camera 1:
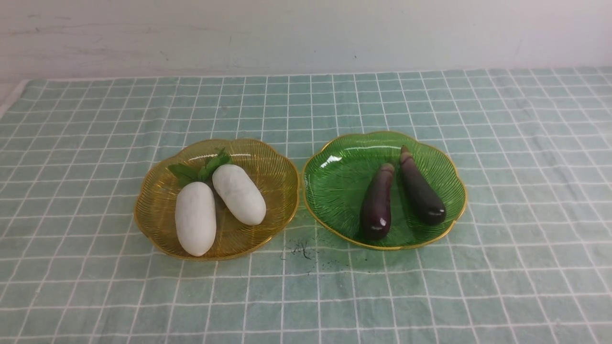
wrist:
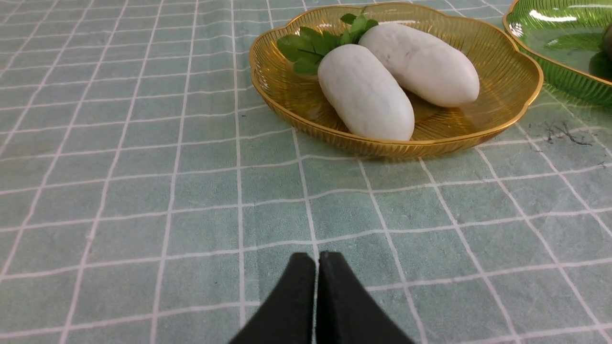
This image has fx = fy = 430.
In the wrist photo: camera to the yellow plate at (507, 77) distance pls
0.396 m

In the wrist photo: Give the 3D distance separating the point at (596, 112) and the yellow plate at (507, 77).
0.080 m

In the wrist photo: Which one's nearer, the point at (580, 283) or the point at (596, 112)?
the point at (580, 283)

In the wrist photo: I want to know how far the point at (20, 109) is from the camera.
0.400 m

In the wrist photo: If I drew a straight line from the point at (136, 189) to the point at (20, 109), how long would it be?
0.177 m

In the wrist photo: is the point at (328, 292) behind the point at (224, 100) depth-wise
no

